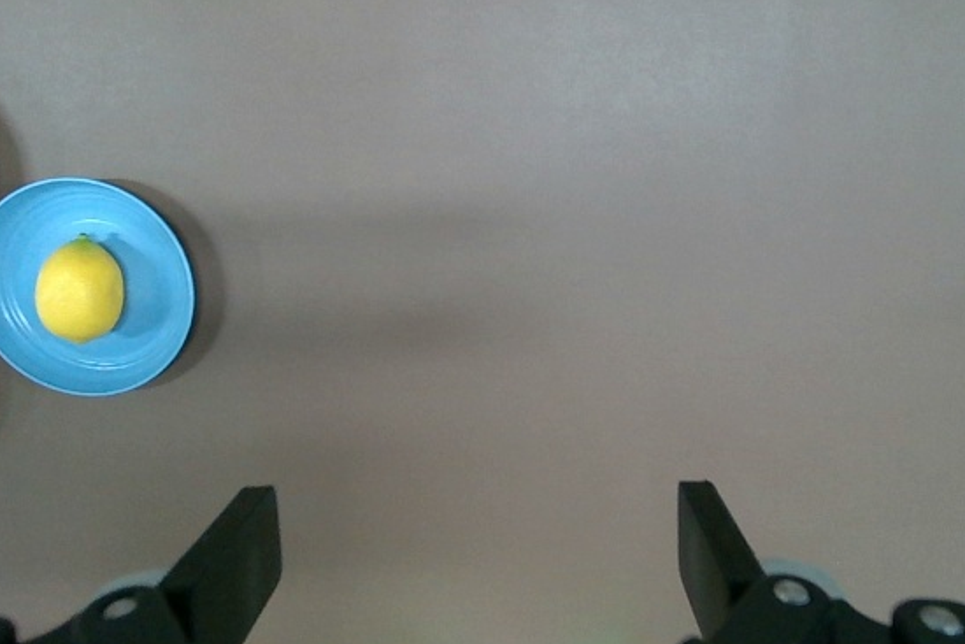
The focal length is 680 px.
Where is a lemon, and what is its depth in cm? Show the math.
Pixel: (78, 293)
Edges: (58, 249), (101, 336)
Size in the image = √((101 − 58)² + (336 − 249)²) = 97 px
True size ≈ 8.0 cm
Distance from the camera = focal length × true size ÷ size in the image = 680 × 8.0 ÷ 97 = 56.1 cm
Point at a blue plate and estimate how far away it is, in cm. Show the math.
Pixel: (42, 214)
Edges: (81, 179), (81, 393)
Size in the image = 393 − 179 = 214 px
True size ≈ 19.5 cm
Distance from the camera = focal length × true size ÷ size in the image = 680 × 19.5 ÷ 214 = 62.0 cm
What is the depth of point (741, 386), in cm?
63.5
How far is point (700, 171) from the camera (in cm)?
60.0
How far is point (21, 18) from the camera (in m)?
0.579
